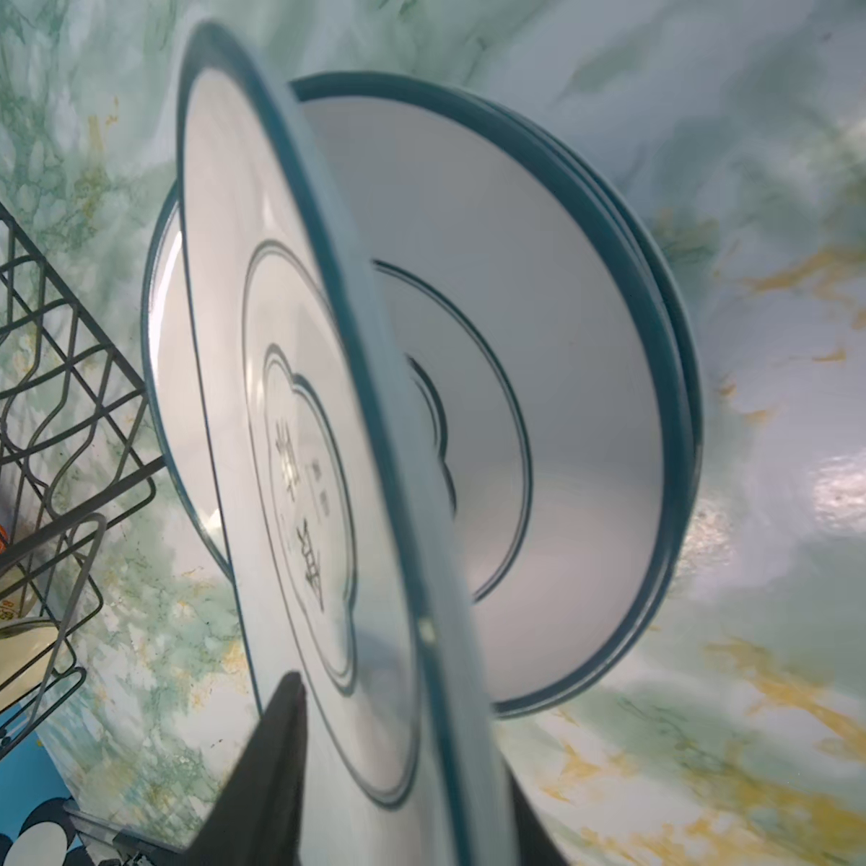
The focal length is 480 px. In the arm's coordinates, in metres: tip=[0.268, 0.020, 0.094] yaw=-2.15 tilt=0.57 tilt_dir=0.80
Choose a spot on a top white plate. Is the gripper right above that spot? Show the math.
Top white plate: at (396, 723)
Where the gripper would land: (465, 545)
Offset right in the picture ≈ 0.013 m (as if seen from straight overhead; perspective puts the point's pixel left of the landing spot)
Offset up in the picture ≈ 0.012 m (as if seen from straight overhead; perspective puts the point's pixel below the landing spot)
Picture right, in the arm's axes = (cos(yaw), sin(yaw)) = (cos(-2.15), sin(-2.15)) = (-0.547, -0.837)
Picture up, in the arm's axes = (-sin(yaw), cos(yaw)) = (0.837, -0.547)
Move = offset right × picture right + offset up × picture up = 0.013 × (-0.547, -0.837) + 0.012 × (0.837, -0.547) = (0.003, -0.017) m
Target = tip + move = (0.268, 0.020) + (0.003, -0.017) = (0.271, 0.003) m
Distance to move = √(0.003² + (-0.017)²) = 0.017 m
Lined up (within 0.02 m)? 0.017 < 0.02, so yes
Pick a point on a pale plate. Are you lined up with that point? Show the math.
Pale plate: at (531, 296)
Where the gripper would land: (465, 545)
Offset right in the picture ≈ 0.013 m
Offset up in the picture ≈ 0.067 m
Picture right, in the arm's axes = (cos(yaw), sin(yaw)) = (cos(-2.15), sin(-2.15)) = (-0.547, -0.837)
Picture up, in the arm's axes = (-sin(yaw), cos(yaw)) = (0.837, -0.547)
Move = offset right × picture right + offset up × picture up = 0.013 × (-0.547, -0.837) + 0.067 × (0.837, -0.547) = (0.049, -0.048) m
Target = tip + move = (0.268, 0.020) + (0.049, -0.048) = (0.317, -0.028) m
Distance to move = √(0.049² + (-0.048)²) = 0.069 m
Lined up (within 0.02 m)? 0.069 ≥ 0.02, so no
